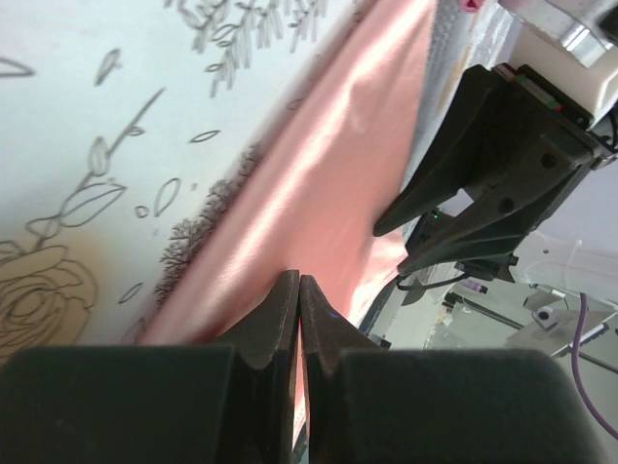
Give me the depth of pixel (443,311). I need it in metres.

2.968 m.

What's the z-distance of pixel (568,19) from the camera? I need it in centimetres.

15.5 cm.

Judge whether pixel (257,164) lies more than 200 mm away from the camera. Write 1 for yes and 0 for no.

0

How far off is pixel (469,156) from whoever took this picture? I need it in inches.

9.8 in.

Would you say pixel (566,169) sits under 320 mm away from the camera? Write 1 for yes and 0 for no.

1

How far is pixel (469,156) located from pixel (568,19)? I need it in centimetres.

10.2 cm.

